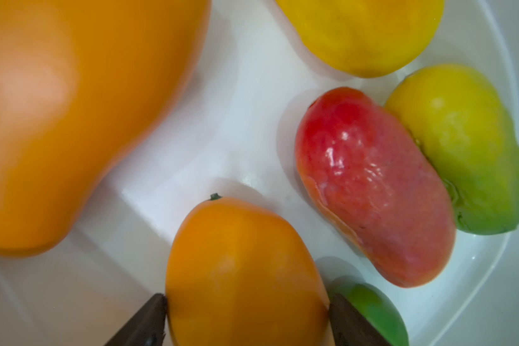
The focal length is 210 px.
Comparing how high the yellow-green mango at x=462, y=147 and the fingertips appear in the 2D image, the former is higher.
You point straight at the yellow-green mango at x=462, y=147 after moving 10.6 cm right and 5.6 cm up.
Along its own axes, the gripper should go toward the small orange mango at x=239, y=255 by 0.4 cm left and 2.7 cm up.
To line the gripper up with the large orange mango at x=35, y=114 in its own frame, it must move 7.7 cm up.
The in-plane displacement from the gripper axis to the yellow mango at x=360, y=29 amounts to 4.9 cm right and 10.3 cm up.
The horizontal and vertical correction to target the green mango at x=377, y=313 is 7.2 cm right and 2.6 cm down.
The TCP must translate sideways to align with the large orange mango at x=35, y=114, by 6.8 cm left.
